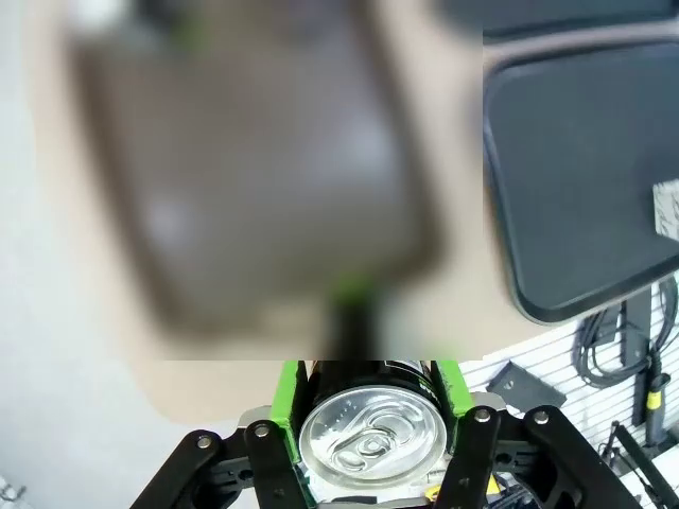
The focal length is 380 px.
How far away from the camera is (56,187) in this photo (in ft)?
1.12

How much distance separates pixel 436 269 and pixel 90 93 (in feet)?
1.26

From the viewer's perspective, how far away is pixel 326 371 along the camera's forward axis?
132mm

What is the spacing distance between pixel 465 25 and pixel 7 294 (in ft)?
2.10

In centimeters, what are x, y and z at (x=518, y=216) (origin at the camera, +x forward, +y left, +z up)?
(32.4, -16.4, 3.9)

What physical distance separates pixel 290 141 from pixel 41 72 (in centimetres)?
31.3

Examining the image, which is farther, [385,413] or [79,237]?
[79,237]

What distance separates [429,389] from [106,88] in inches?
15.12

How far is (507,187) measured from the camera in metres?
0.32

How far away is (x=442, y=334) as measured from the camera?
36.6 cm

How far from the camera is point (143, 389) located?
414 millimetres

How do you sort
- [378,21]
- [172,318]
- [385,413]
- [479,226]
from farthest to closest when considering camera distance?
[172,318] → [479,226] → [378,21] → [385,413]

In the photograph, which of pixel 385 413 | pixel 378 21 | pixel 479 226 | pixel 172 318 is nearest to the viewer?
pixel 385 413

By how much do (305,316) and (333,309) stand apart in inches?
1.13

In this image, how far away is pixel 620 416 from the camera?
57.9 centimetres

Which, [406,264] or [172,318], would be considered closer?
[406,264]

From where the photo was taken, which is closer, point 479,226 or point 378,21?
point 378,21

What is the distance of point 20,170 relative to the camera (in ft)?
1.10

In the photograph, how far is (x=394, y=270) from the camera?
0.34m

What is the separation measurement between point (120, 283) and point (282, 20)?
12.19 inches

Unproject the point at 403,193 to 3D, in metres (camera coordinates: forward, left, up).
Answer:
(0.325, -0.056, 0.057)

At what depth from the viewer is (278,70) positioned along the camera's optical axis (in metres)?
0.30

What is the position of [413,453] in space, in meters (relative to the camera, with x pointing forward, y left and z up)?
(0.119, -0.025, -0.066)
